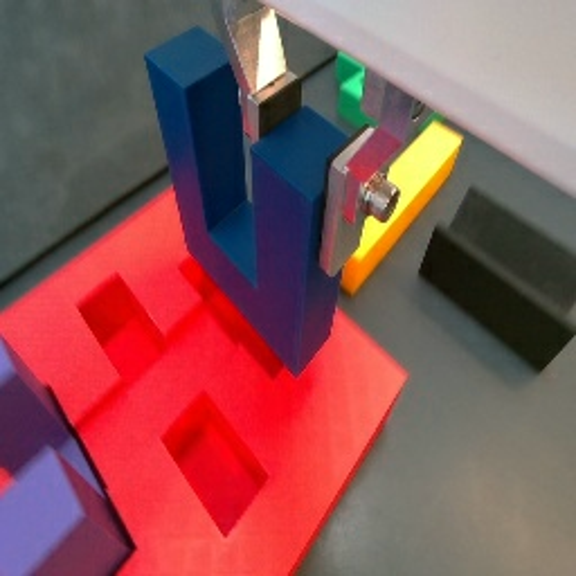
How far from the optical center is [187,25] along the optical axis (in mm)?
420

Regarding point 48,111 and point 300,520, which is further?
point 48,111

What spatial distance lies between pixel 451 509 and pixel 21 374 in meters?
0.273

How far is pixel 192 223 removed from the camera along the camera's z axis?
8.11 inches

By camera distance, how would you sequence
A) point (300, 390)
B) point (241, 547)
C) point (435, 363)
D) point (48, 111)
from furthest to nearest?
point (48, 111), point (435, 363), point (300, 390), point (241, 547)

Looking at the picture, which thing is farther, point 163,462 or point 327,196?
point 163,462

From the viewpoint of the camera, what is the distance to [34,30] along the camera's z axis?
13.24 inches

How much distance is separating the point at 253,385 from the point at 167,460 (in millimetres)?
60

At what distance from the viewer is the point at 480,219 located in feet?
1.155

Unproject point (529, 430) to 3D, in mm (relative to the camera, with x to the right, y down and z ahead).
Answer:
(194, 82, 273)

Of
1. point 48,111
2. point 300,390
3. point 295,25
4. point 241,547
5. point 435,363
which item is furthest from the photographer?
point 295,25

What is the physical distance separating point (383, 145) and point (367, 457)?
20.3cm

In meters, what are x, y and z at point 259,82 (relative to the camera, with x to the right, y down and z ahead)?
(-0.008, -0.057, 0.129)

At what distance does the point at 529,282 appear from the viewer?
332 mm

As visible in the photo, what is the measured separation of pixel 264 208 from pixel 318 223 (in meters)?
0.025

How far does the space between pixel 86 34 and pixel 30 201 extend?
14.2 cm

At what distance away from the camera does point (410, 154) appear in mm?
380

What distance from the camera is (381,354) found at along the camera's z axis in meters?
0.240

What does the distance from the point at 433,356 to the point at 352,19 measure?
27.1 cm

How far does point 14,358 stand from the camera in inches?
7.25

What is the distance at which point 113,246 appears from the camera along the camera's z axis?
283mm

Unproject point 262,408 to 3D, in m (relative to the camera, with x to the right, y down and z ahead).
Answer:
(-0.012, 0.055, 0.221)

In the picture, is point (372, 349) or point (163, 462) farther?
point (372, 349)
